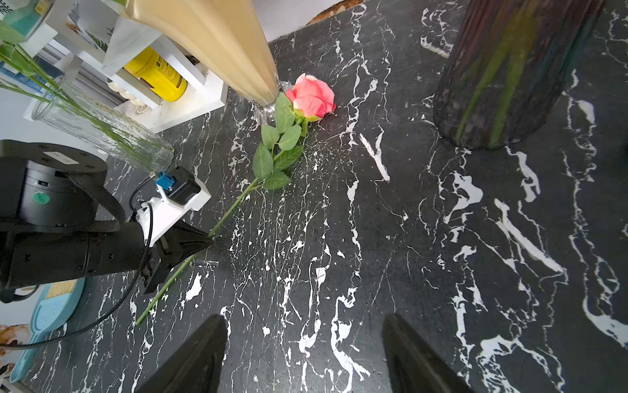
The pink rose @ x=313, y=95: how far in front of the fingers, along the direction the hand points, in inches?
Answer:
11.6
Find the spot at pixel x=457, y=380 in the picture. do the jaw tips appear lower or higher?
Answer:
Higher
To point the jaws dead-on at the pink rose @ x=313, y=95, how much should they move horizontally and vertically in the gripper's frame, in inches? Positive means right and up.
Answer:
0.2, 2.8
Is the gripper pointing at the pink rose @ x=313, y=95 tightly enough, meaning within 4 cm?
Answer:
No
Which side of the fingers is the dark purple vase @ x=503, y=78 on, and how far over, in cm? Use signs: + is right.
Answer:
15.3
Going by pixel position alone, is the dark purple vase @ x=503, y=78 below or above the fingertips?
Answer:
Above
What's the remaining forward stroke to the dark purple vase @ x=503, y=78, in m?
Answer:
0.137
